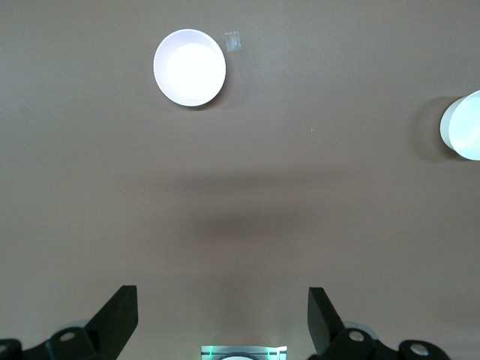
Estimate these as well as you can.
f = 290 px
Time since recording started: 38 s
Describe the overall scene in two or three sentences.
A camera looks down on a plain grey-brown surface with a round white dish near the top and a white cup-like object cut off at the right edge. Two black gripper fingers reach in from the bottom corners, and a shiny pale object with greenish edges is partly visible between them at the bottom. A small piece of clear tape or film lies near the dish.

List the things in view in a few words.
white round dish, white cup-like object, small clear patch, black gripper fingers, shiny pale object

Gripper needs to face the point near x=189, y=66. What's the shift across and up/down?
Left 8.4cm / up 23.7cm

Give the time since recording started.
38 s

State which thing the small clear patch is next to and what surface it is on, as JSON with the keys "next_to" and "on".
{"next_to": "white round dish", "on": "grey-brown surface"}

